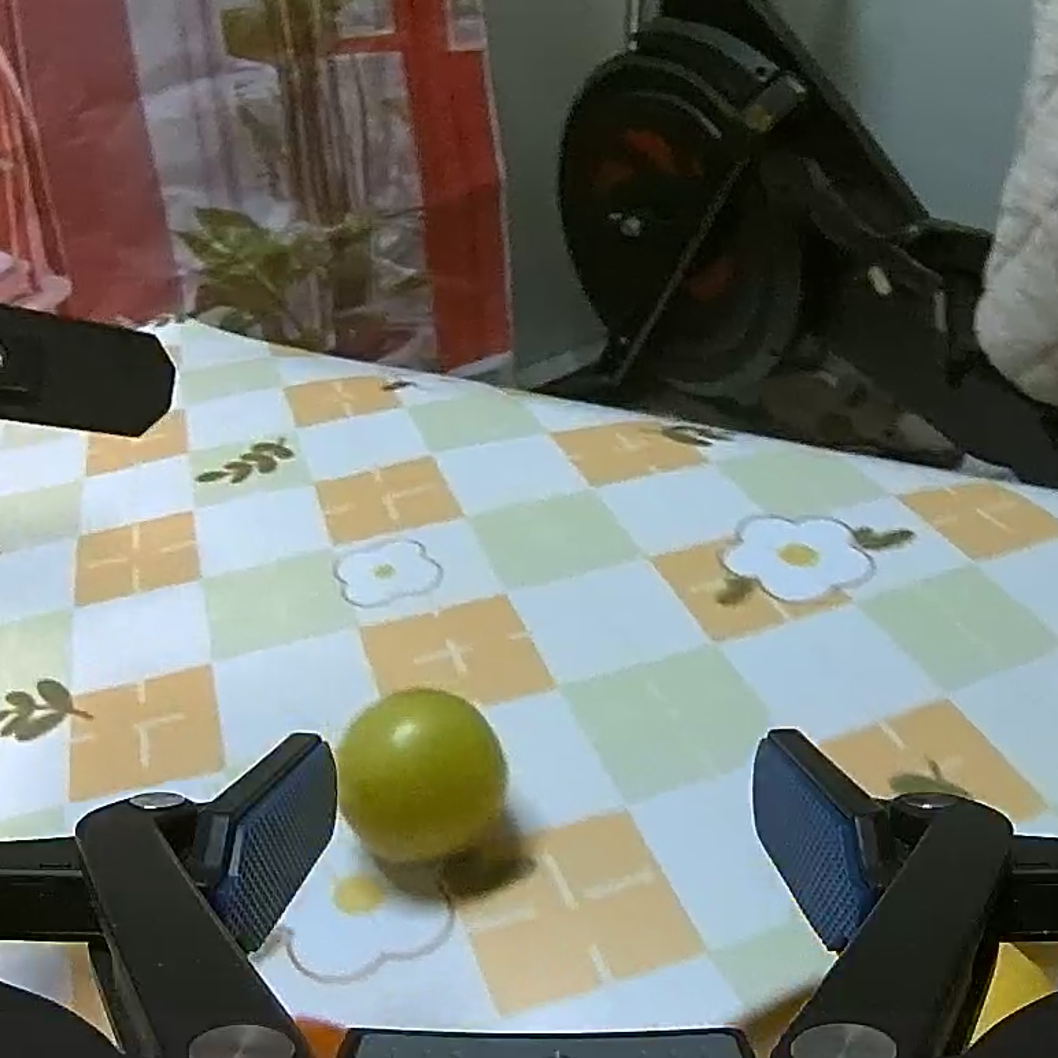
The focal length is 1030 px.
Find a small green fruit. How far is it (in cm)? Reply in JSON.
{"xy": [422, 774], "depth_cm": 25.0}
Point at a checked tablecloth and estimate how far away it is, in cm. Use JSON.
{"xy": [936, 624], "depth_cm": 33.5}
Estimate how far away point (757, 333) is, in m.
1.236
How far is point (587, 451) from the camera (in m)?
0.451
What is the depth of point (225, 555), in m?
0.403
